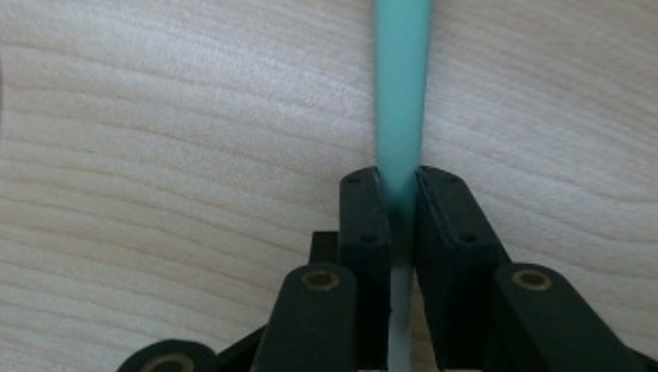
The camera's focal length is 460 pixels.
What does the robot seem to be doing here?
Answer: Gripping a long, thin object
Can you tell if the mint-green handle near <404, 49> is more than 50 millimetres away from the camera? (yes/no)
Answer: yes
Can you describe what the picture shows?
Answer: A black two-fingered gripper is closed around a long, thin mint-green object above a light wood-grain surface.
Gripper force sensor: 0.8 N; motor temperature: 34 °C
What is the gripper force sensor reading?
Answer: The gripper force sensor reads 0.8 N.
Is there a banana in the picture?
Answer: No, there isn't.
Compared with the spot at <327, 86>, is the spot at <521, 347> closer to the camera? (yes/no)
Answer: yes
